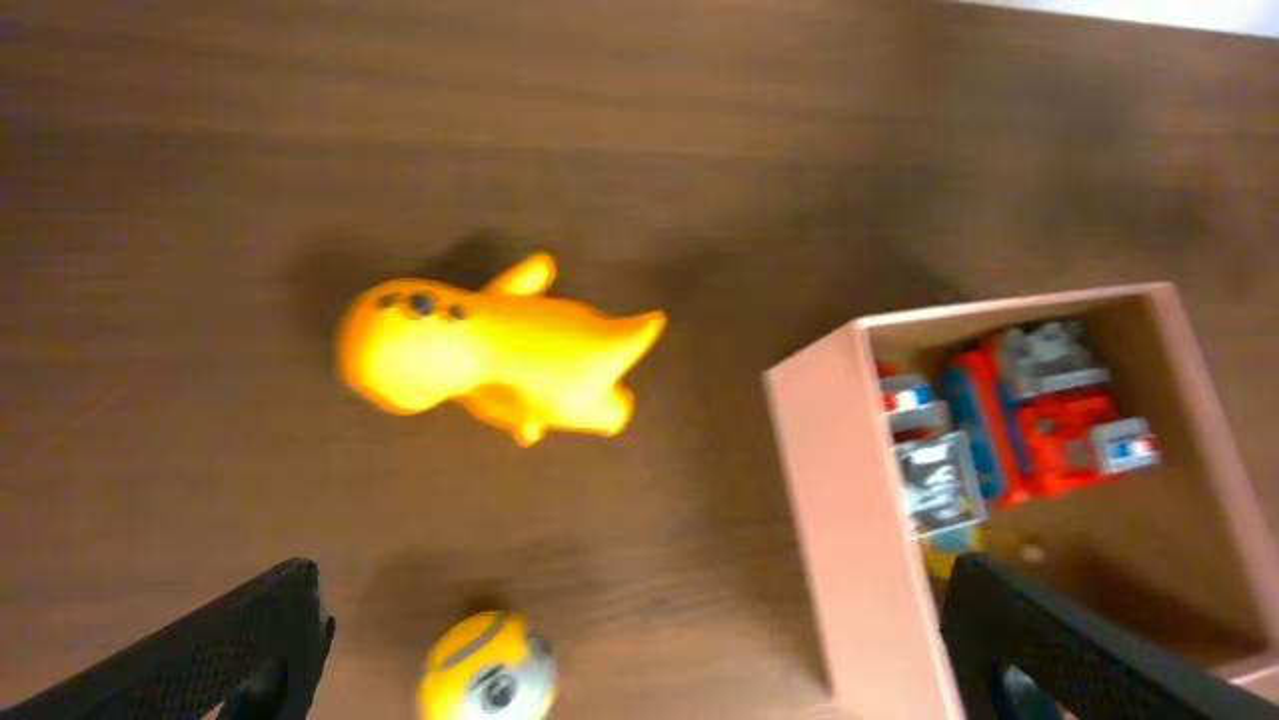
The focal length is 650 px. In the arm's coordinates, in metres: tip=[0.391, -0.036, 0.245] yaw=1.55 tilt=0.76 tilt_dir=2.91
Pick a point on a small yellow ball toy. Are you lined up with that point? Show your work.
Small yellow ball toy: at (490, 663)
Going straight down, the gripper lands at: (540, 558)
Offset right in the picture ≈ -0.022 m
Offset up in the picture ≈ -0.041 m
Picture right, in the arm's axes = (cos(yaw), sin(yaw)) = (cos(1.55), sin(1.55)) = (0.021, 1.000)
Picture up, in the arm's axes = (-sin(yaw), cos(yaw)) = (-1.000, 0.021)
Move = offset right × picture right + offset up × picture up = -0.022 × (0.021, 1.000) + (-0.041) × (-1.000, 0.021) = (0.041, -0.023) m
Goal = tip + move = (0.391, -0.036) + (0.041, -0.023) = (0.432, -0.059) m
Length of the move = √(0.041² + (-0.023)²) = 0.047 m
Lined up (within 0.02 m)? 0.047 ≥ 0.02, so no
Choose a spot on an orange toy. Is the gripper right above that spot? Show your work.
Orange toy: at (512, 351)
Going straight down, the gripper lands at: (540, 558)
Offset right in the picture ≈ -0.021 m
Offset up in the picture ≈ 0.092 m
Picture right, in the arm's axes = (cos(yaw), sin(yaw)) = (cos(1.55), sin(1.55)) = (0.021, 1.000)
Picture up, in the arm's axes = (-sin(yaw), cos(yaw)) = (-1.000, 0.021)
Move = offset right × picture right + offset up × picture up = -0.021 × (0.021, 1.000) + 0.092 × (-1.000, 0.021) = (-0.092, -0.019) m
Goal = tip + move = (0.391, -0.036) + (-0.092, -0.019) = (0.299, -0.055) m
Length of the move = √((-0.092)² + (-0.019)²) = 0.094 m
Lined up (within 0.02 m)? 0.094 ≥ 0.02, so no
